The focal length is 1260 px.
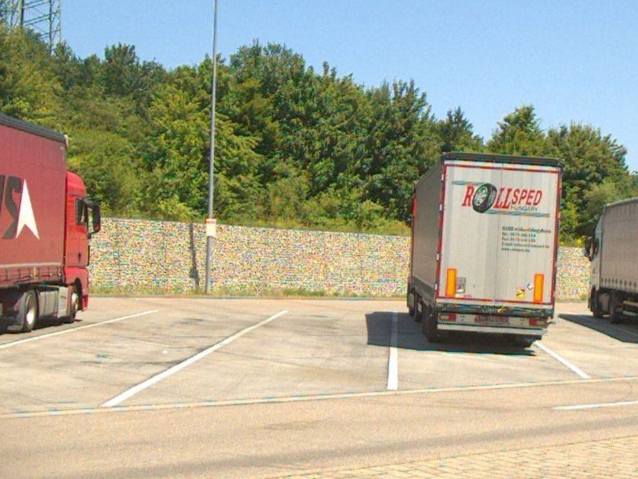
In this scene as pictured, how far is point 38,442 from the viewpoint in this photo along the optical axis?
11.9 metres

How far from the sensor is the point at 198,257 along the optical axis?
4893cm

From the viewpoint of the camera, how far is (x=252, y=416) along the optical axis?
47.5 ft

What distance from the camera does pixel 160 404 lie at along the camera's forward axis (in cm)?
1621

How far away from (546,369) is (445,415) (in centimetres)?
899

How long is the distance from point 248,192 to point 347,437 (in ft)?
133

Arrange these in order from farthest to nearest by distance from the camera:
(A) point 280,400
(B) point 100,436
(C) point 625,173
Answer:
(C) point 625,173 → (A) point 280,400 → (B) point 100,436

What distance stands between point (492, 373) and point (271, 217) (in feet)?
106

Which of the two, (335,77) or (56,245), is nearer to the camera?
(56,245)

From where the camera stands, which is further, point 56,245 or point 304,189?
point 304,189

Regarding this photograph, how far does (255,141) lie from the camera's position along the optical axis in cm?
5611

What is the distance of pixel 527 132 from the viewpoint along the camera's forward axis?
69959 mm

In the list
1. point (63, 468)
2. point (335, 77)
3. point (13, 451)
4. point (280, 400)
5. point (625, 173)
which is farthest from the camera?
point (625, 173)

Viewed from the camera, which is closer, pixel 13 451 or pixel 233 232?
pixel 13 451

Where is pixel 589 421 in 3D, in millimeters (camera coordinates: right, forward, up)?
(3067, 14150, -1964)

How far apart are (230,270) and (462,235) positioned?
79.9ft

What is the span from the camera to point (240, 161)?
53564 millimetres

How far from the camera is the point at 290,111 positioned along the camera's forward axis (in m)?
57.6

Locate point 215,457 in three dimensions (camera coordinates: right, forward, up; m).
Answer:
(-0.87, 10.70, -1.75)

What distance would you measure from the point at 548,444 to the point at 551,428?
244 cm

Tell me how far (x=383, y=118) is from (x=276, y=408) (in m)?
46.1

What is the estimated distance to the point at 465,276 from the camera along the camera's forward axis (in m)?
26.5

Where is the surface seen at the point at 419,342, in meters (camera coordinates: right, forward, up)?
(2.32, 29.00, -2.25)
